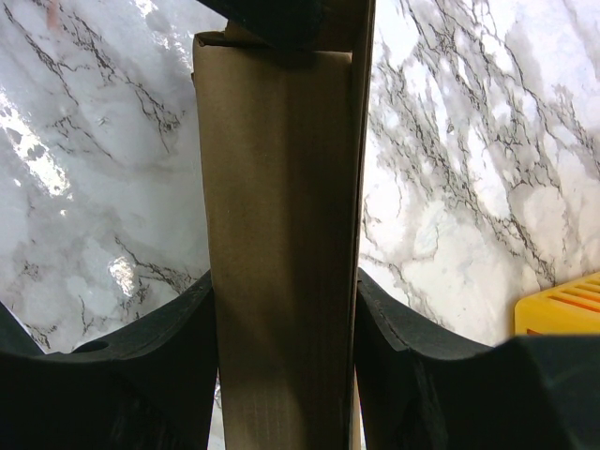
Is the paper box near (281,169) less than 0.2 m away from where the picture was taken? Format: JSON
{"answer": true}

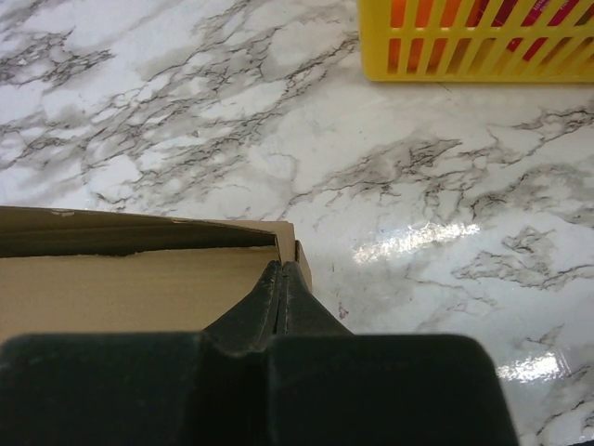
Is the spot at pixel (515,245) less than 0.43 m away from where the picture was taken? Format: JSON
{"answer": true}

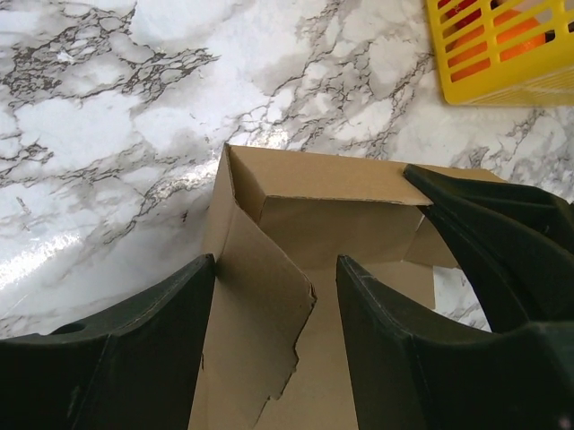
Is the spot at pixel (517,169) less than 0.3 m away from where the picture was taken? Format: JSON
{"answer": false}

